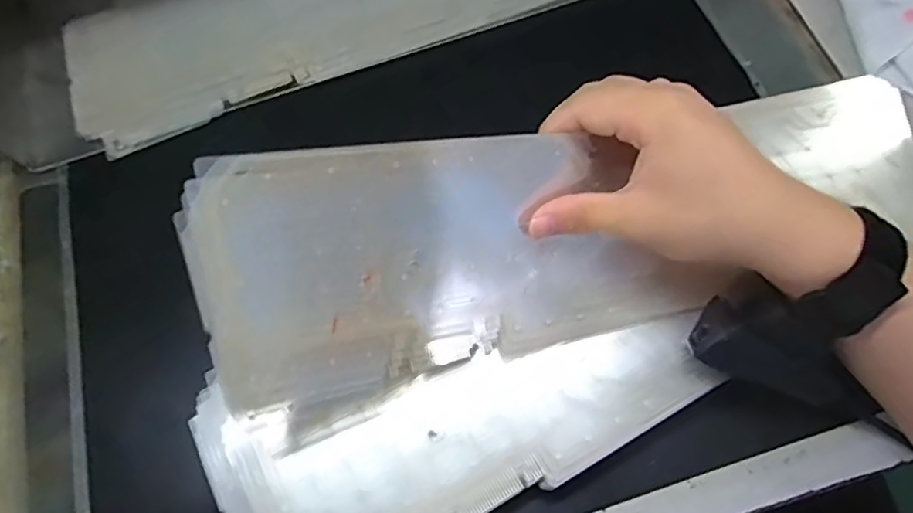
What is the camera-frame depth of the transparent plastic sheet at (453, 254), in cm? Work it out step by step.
Edges: (208, 333), (734, 272)
True size across the line of sight ≈ 27.4 cm
Apparent size = √((734 − 208)² + (333 − 272)²) = 530 px
Focal length ≈ 610 px
Depth = focal length × true size ÷ apparent size = 610 × 27.4 ÷ 530 = 31.5 cm
